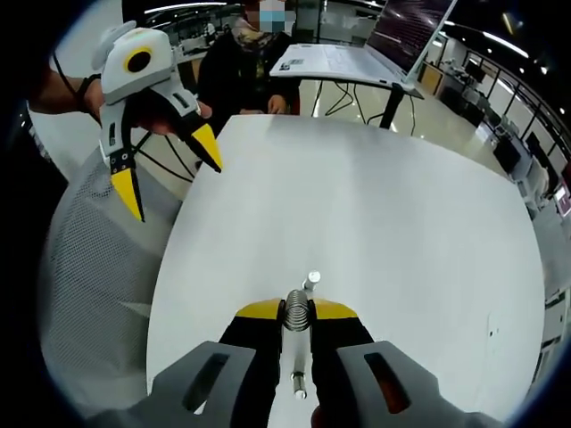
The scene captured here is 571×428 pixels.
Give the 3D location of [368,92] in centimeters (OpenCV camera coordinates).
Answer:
(113.0, -188.7, 221.4)

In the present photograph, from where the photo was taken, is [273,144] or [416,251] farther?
[273,144]

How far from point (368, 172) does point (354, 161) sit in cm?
3.4

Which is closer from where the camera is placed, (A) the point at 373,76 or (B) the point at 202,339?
(B) the point at 202,339

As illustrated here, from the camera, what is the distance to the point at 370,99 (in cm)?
207.0

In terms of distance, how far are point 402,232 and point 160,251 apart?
38.5cm

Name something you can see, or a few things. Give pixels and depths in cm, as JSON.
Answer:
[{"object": "spring", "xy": [297, 309], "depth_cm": 10.5}]

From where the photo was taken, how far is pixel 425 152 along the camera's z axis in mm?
364

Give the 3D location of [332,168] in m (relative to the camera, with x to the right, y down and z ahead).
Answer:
(0.069, -0.087, 0.316)

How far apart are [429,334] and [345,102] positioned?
91.42 inches

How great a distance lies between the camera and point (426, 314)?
19.1cm

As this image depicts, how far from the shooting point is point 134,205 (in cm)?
11.3

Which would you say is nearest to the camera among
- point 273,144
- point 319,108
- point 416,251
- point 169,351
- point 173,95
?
point 173,95

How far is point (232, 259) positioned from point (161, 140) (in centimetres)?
214.4

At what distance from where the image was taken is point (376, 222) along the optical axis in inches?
10.37

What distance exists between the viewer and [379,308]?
0.201m

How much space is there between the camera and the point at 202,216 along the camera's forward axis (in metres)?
0.263

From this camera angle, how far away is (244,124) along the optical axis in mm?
385
